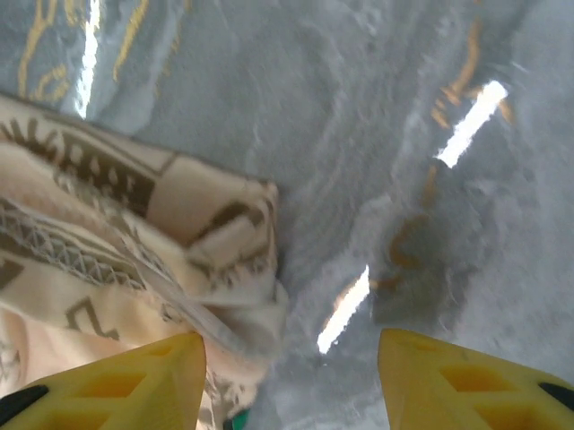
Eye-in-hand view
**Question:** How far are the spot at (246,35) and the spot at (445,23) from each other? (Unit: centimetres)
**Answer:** about 3.9 centimetres

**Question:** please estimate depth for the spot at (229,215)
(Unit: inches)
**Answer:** about 3.3 inches

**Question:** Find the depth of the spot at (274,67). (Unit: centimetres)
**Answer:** about 7.3 centimetres

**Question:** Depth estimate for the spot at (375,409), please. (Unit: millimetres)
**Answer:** about 115 millimetres

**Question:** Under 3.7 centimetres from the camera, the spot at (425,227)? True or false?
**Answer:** false

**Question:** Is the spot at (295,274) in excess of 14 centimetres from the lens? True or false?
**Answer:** false

